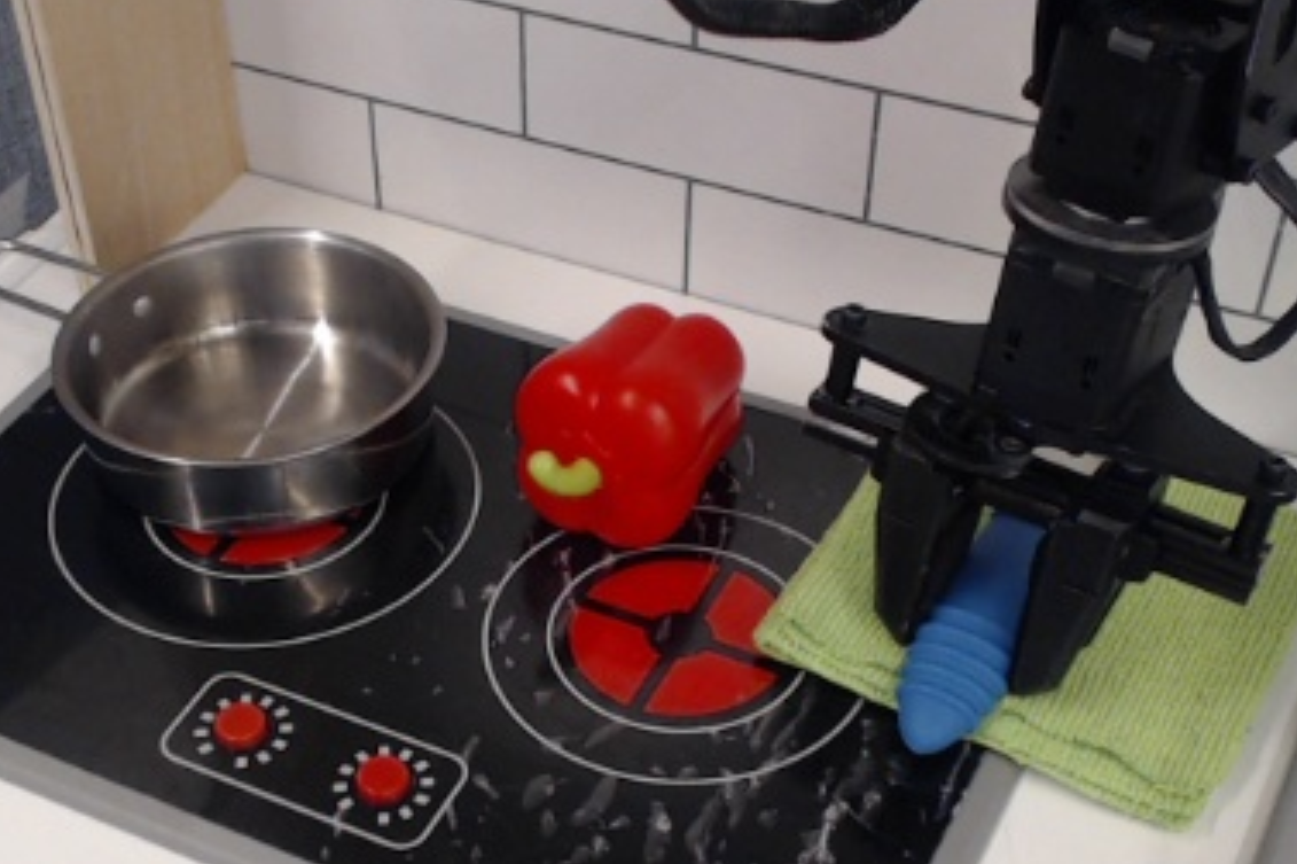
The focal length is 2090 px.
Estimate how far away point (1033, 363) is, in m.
0.415
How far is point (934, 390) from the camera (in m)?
0.447
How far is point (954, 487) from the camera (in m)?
0.440
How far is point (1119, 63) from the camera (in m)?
0.376
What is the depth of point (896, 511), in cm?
44.7
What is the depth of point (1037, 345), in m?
0.413
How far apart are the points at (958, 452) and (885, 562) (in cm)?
3.0
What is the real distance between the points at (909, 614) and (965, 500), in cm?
2.7
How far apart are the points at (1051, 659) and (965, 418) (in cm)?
5.5
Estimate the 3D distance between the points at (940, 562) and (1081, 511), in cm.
4.1
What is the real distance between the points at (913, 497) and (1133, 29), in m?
0.107
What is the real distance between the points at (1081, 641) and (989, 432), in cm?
5.0
